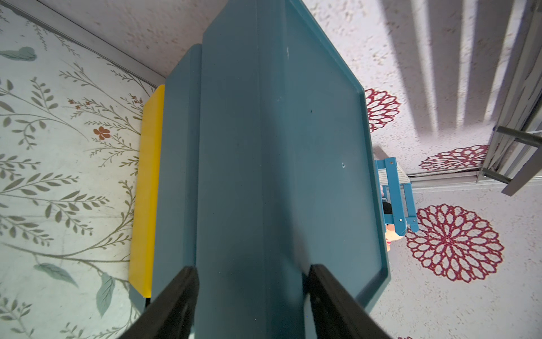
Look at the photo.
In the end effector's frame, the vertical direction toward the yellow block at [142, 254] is down.
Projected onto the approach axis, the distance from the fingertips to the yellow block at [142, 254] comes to 60 millimeters.
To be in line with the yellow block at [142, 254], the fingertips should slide 106 millimeters left.
